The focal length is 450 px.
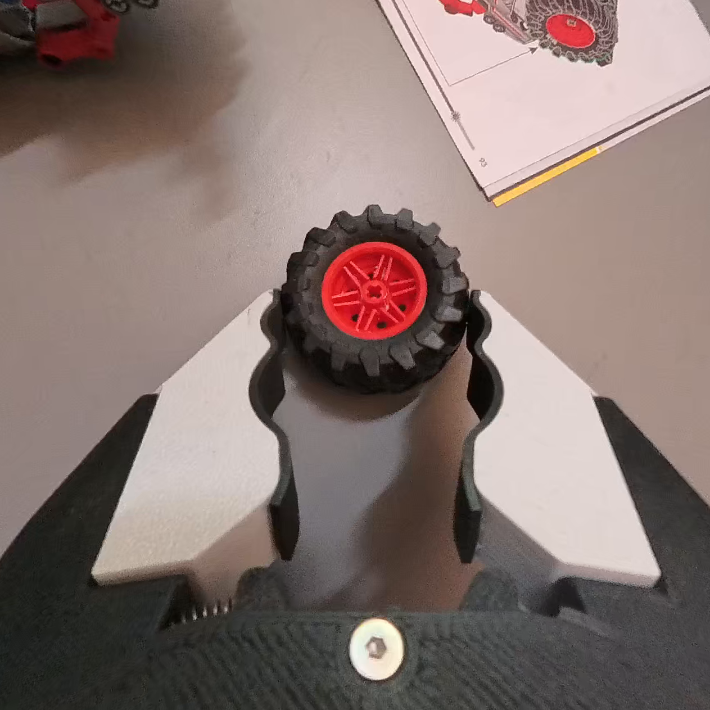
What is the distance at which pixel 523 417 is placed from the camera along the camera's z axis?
84 millimetres

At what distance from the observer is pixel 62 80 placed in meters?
0.151

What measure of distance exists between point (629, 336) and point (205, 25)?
19.3 centimetres

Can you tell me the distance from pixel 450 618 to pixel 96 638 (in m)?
0.042

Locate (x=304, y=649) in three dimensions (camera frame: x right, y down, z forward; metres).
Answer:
(-0.005, 0.032, 0.052)

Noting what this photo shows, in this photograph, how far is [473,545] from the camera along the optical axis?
0.078 meters

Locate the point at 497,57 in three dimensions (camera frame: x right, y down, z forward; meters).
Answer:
(0.056, -0.117, 0.168)

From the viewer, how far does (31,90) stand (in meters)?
0.150

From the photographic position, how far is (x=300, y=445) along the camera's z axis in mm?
154

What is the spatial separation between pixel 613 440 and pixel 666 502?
1.3 centimetres

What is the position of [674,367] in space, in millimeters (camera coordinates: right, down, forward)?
(124, 5, 170)

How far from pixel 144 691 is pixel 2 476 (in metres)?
0.127

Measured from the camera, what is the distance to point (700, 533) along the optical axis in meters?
0.065

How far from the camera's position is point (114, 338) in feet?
0.490

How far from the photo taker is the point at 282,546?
0.079 m

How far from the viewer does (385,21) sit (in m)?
0.165

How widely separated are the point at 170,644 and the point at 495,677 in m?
0.035
